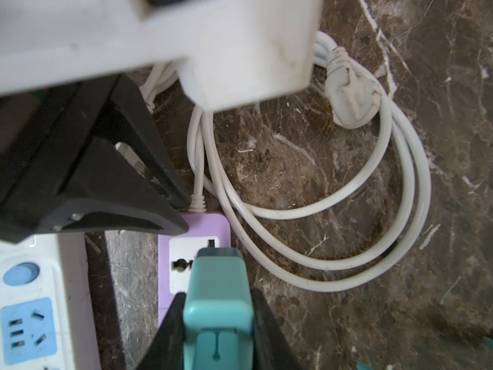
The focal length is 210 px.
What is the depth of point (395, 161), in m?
0.18
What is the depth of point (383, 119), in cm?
15.5
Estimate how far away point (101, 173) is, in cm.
7.4
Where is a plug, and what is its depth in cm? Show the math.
Pixel: (353, 93)
Edges: (326, 71), (370, 119)
Size in the image = √((370 − 326)² + (119 − 71)²) = 65 px
Physical size ≈ 4.7 cm
Distance from the camera = focal length × physical size / size in the image = 210 × 4.7 / 65 = 15.2 cm
